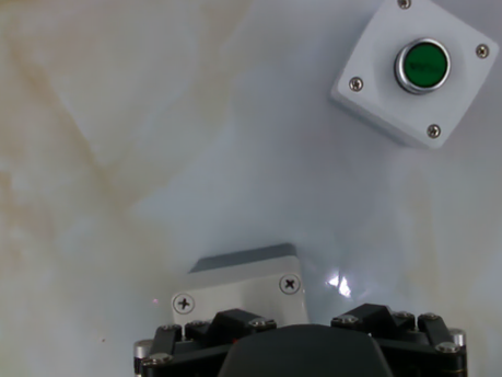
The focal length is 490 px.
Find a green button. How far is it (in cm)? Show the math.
Position in the image: (425, 66)
Edges: (415, 85), (435, 45)
Size in the image = sqrt((435 - 415)**2 + (85 - 45)**2) = 45 px
Real size ~ 2.4 cm
Distance from the camera = focal length * real size / size in the image = 490 * 2.4 / 45 = 26.1 cm
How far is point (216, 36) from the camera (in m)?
0.348
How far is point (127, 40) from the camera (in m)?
0.345
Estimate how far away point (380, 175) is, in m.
0.363
